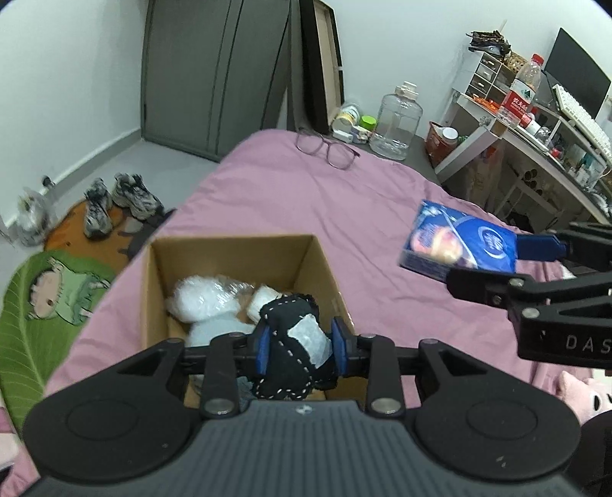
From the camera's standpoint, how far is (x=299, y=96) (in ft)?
2.187

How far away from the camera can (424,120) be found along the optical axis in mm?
954

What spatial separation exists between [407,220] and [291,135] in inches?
12.34

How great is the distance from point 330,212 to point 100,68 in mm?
1230

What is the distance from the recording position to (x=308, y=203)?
17.51 inches

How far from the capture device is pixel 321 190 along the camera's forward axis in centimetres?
47.2

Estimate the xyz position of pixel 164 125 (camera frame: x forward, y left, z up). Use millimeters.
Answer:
(1266, 728, 681)

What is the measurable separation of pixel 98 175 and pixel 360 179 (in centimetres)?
121.4

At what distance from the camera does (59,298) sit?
63.7 centimetres

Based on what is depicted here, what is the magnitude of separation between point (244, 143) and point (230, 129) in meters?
0.774

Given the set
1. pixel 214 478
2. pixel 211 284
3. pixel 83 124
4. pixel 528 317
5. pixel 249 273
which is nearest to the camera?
pixel 214 478

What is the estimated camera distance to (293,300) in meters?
0.150

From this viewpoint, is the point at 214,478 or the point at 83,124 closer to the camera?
the point at 214,478

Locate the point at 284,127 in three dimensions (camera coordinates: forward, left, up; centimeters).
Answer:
(113.7, 8.0, 54.9)

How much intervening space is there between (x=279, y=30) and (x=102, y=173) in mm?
1012

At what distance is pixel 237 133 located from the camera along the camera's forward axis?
1215 millimetres

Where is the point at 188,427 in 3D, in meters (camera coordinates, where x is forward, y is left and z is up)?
(0.050, 0.025, -0.037)

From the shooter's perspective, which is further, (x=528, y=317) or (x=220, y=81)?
(x=220, y=81)

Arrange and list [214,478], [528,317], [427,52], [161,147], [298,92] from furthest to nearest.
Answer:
[161,147]
[427,52]
[298,92]
[528,317]
[214,478]

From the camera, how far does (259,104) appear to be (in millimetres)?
1097

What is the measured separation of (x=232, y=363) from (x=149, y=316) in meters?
0.135

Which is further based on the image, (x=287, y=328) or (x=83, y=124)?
(x=83, y=124)

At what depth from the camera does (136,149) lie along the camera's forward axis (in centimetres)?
125.6
